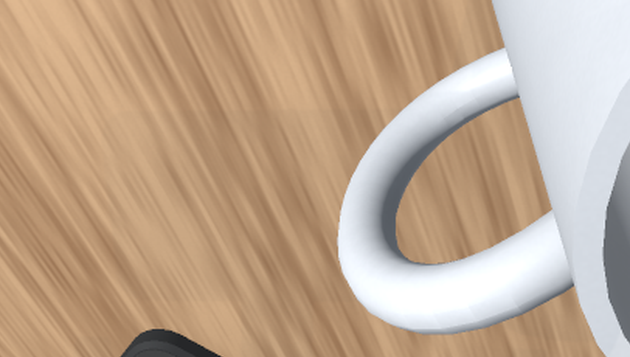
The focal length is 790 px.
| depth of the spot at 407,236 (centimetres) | 20.2 |
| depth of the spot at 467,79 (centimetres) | 15.0 |
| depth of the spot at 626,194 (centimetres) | 13.3 |
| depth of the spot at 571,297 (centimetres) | 20.7 |
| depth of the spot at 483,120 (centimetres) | 18.3 |
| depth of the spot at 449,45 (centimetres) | 17.4 |
